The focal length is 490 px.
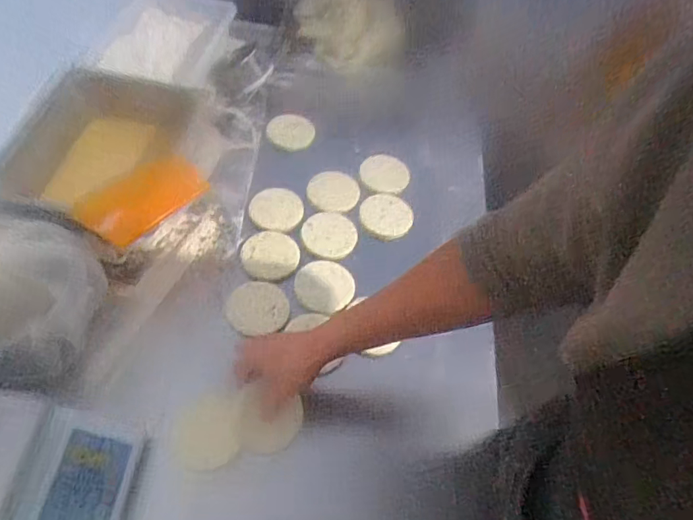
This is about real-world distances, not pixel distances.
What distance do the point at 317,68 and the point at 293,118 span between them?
7.78 inches

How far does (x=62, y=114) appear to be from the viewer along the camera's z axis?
2.881 feet

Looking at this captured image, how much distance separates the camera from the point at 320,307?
775mm

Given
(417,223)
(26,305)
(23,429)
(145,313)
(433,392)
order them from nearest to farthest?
(23,429)
(26,305)
(145,313)
(433,392)
(417,223)

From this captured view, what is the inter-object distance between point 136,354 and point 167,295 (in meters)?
0.115

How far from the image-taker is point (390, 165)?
38.45 inches

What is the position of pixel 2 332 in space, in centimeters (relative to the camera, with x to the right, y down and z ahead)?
(-41.6, 8.7, 56.6)

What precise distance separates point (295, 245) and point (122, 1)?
53.7cm

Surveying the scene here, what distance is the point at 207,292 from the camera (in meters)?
0.772

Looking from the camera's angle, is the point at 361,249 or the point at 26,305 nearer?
the point at 26,305

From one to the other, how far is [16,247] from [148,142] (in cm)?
43.5

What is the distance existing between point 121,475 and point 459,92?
921 mm

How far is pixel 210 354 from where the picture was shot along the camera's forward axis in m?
0.720

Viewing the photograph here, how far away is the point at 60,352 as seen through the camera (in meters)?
0.599

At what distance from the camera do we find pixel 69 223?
0.739 m

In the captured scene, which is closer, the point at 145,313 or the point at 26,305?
the point at 26,305

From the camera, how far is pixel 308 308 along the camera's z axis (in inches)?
30.35

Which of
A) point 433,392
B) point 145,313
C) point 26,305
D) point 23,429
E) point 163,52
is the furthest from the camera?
point 163,52

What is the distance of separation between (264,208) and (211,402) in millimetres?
349

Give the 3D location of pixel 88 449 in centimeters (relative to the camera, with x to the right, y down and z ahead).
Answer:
(-30.2, 22.1, 55.2)

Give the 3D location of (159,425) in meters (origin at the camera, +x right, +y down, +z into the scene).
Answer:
(-0.250, 0.222, 0.638)

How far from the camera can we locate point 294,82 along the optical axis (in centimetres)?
115.9

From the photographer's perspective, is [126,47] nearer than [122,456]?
No
